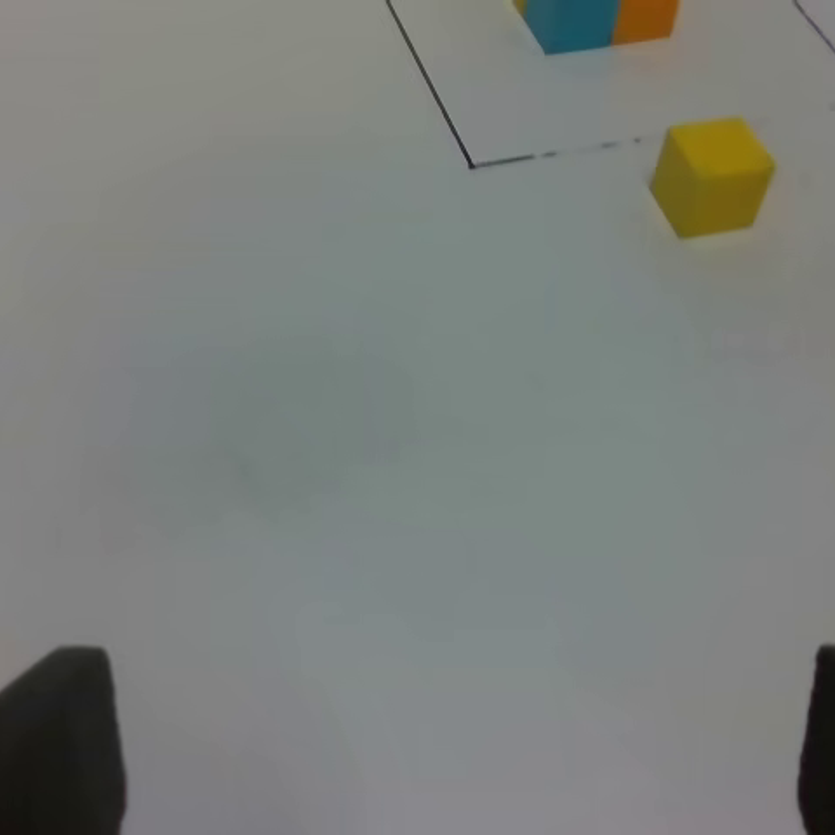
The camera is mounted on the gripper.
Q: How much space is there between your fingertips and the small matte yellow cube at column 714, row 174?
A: Something like 414 mm.
